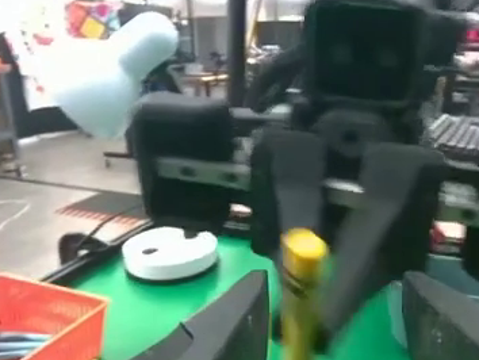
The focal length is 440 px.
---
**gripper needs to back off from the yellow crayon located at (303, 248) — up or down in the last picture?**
down

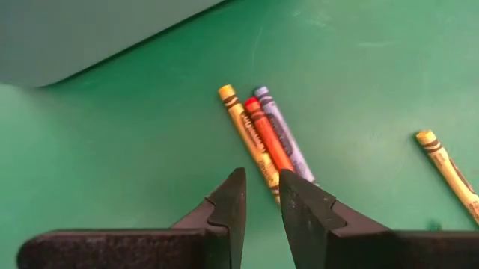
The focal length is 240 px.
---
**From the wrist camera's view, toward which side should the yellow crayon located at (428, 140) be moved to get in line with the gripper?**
left

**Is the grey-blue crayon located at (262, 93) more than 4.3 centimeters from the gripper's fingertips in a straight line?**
yes

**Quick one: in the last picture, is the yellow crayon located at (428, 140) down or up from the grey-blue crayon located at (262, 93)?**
down

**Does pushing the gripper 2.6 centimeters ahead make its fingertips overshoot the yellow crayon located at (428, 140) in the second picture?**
no

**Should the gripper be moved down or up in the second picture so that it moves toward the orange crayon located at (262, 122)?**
up

